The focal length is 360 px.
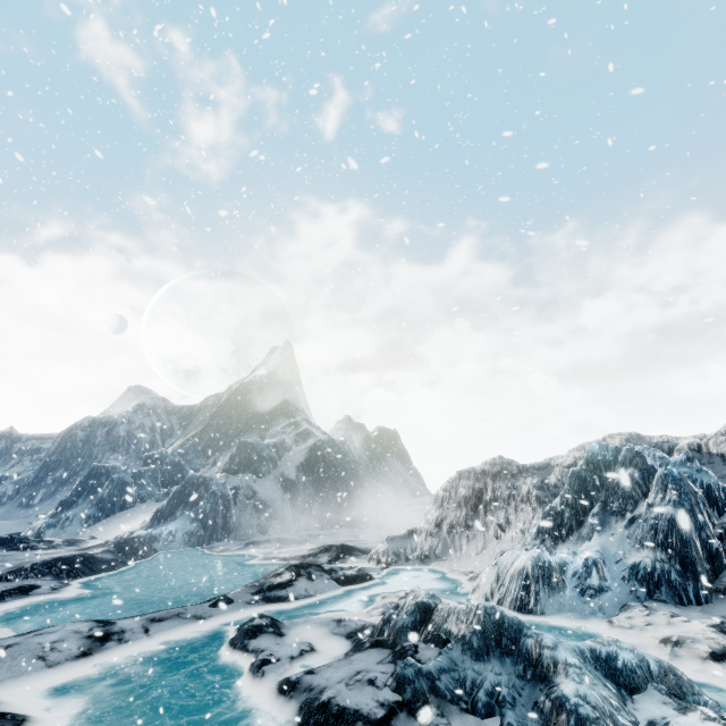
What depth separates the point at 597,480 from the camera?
15367 mm

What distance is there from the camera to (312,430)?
5125 centimetres

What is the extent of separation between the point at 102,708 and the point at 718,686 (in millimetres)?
10629

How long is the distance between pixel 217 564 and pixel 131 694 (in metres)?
16.7

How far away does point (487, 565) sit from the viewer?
52.9 feet

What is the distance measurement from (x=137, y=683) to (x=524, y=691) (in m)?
7.21

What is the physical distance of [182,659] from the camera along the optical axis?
8.30 meters

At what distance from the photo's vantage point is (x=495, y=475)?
20.7 metres

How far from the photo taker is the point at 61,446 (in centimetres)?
7581

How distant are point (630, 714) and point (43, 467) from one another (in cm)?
9772

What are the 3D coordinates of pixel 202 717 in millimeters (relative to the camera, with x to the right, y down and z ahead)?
(-2705, 5974, 6117)

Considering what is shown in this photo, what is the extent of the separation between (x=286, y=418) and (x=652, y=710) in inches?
2100

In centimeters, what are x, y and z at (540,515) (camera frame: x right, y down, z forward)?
(782, 672, 1598)

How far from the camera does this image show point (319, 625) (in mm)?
9430

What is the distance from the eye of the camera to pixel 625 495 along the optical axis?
1417cm

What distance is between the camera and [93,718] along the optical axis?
605cm

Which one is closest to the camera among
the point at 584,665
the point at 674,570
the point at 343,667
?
the point at 584,665

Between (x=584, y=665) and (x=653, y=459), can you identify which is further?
(x=653, y=459)

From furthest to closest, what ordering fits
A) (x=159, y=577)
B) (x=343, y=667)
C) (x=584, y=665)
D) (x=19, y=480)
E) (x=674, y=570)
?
(x=19, y=480), (x=159, y=577), (x=674, y=570), (x=343, y=667), (x=584, y=665)

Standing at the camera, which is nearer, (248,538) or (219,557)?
(219,557)

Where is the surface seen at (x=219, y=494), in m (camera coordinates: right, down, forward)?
(-13.40, 12.24, 33.91)

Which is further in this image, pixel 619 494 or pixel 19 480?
pixel 19 480

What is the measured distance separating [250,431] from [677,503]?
171 feet
